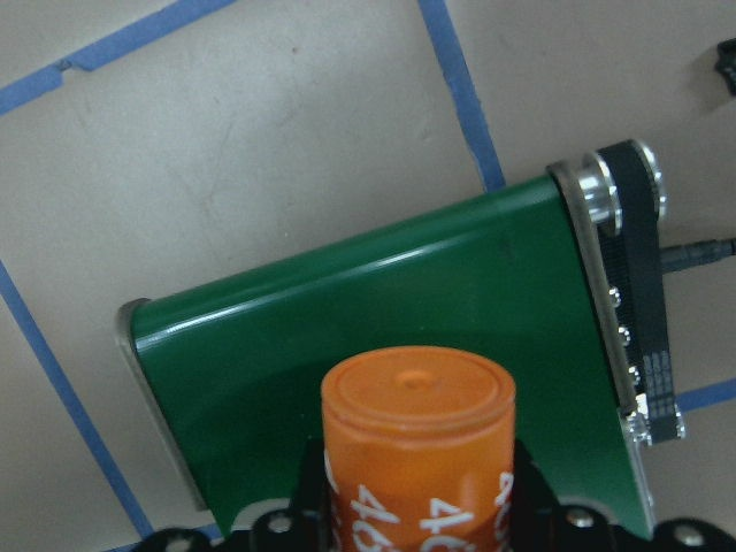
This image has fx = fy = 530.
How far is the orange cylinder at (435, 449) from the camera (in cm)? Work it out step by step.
Physical size ≈ 4.5 cm
Edges: (326, 449), (512, 449)
Apparent size = 512 - 326 = 186 px
Distance = focal length × physical size / apparent size = 530 × 4.5 / 186 = 12.8 cm
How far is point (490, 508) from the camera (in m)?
0.124
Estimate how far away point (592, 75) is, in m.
0.207
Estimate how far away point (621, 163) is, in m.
0.151
